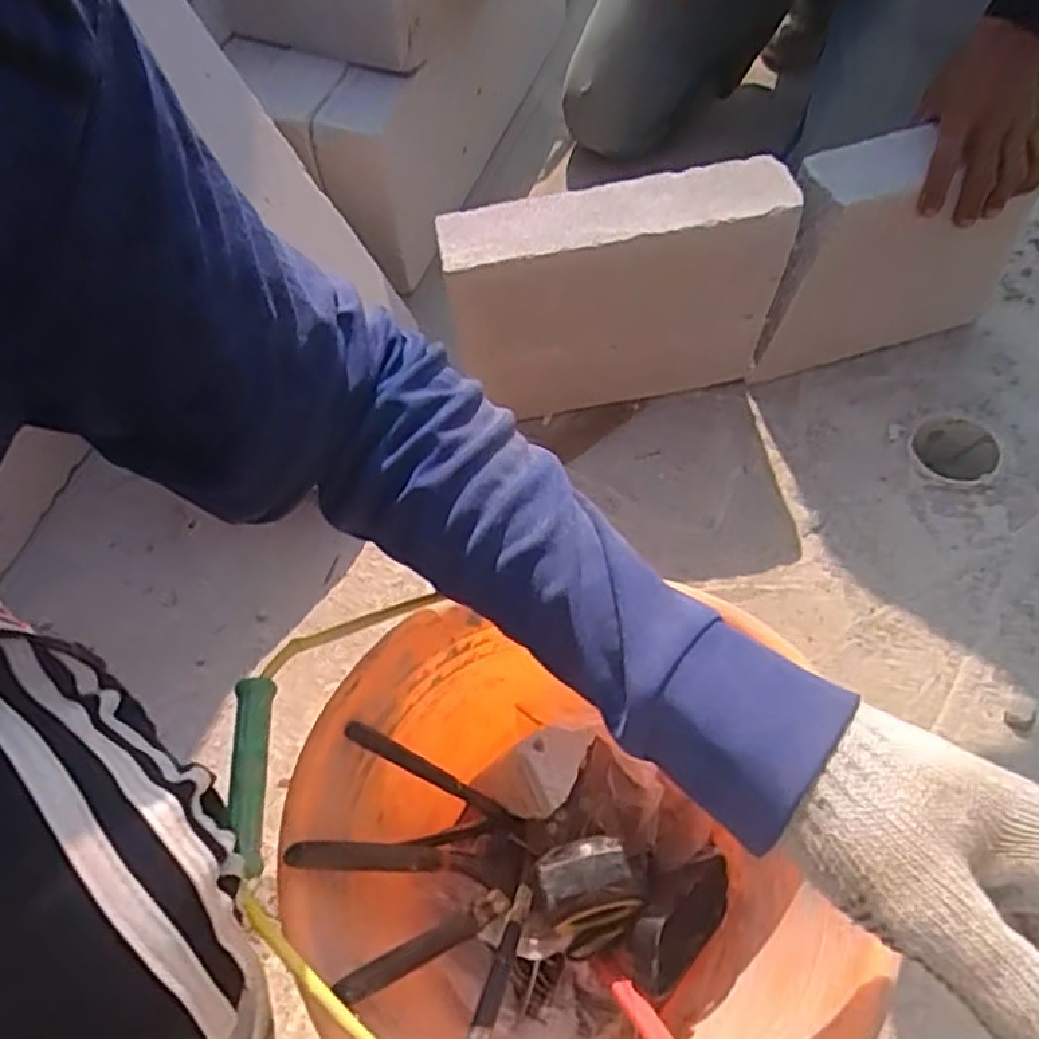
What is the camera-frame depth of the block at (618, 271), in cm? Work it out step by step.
Edges: (445, 297), (796, 234)
True size across the line of sight ≈ 32.8 cm
Apparent size = sqrt((796 - 445)^2 + (297 - 234)^2) = 357 px
Focal length ≈ 830 px
Distance = focal length * true size / apparent size = 830 * 32.8 / 357 = 76.3 cm
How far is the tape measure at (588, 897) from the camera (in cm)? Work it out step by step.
Edges: (587, 837), (587, 958)
True size across the line of sight ≈ 7.4 cm
Apparent size = 958 - 837 = 121 px
Distance = focal length * true size / apparent size = 830 * 7.4 / 121 = 50.8 cm
